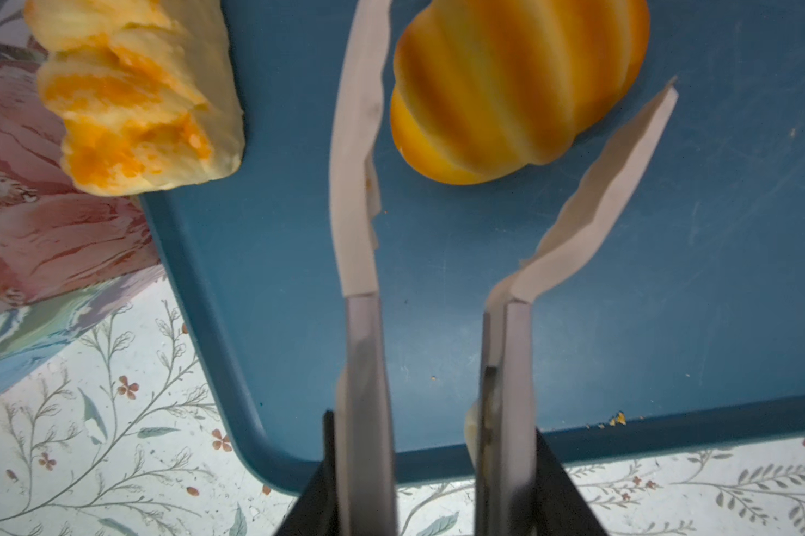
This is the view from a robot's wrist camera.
- Identify whether the croissant at pixel (520, 54) is left or right of the gripper in the image.
- Right.
- How far off is the tray at pixel (763, 307) from the hand's fingertips? Say it as you would aloud.
- Fourteen centimetres.
- As seen by the hand camera, should the hand move up or down to line up on the croissant at pixel (520, 54)?
- Up.
- how much further does the gripper need to advance to be level with the croissant at pixel (520, 54)
Say it as you would aloud.
- Five centimetres.
